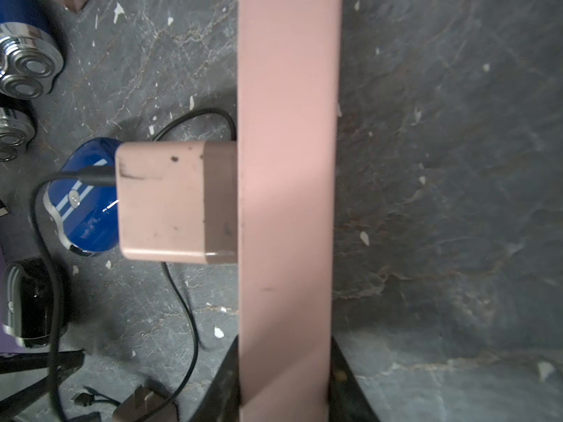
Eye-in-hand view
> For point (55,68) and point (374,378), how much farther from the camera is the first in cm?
6.3 cm
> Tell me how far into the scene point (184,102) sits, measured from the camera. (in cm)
14.5 cm
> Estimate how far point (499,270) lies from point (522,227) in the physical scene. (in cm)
1.7 cm
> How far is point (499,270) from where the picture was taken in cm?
9.0 cm
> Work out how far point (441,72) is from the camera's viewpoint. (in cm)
9.0 cm
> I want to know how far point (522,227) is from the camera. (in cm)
8.5 cm
